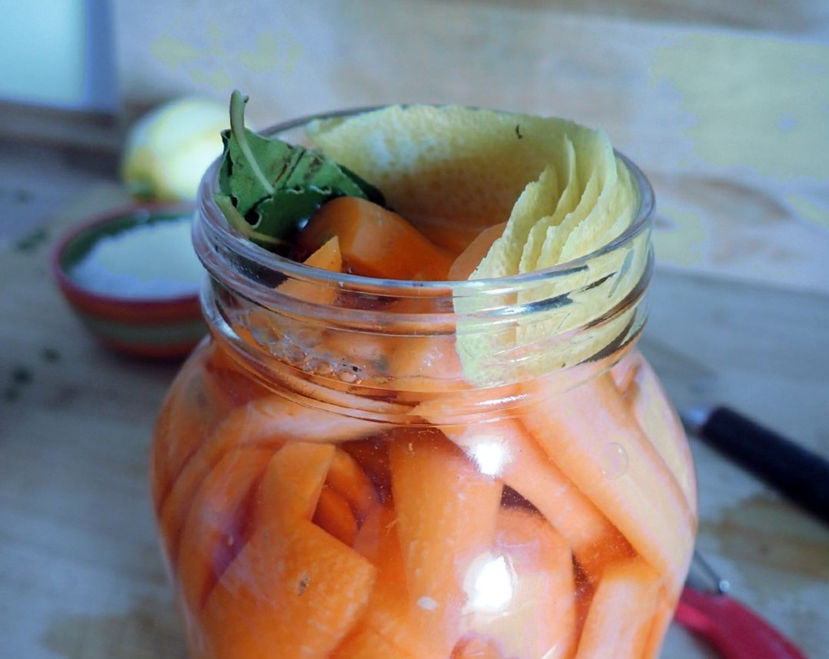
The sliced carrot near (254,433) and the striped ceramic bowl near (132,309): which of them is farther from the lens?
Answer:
striped ceramic bowl
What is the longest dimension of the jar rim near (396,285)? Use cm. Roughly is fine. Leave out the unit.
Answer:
8
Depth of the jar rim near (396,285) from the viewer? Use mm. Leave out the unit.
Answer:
192
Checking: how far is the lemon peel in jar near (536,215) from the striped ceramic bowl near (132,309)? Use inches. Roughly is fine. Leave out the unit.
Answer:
7
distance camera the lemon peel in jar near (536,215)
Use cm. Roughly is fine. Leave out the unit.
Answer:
21
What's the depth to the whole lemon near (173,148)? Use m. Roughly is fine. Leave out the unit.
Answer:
0.46
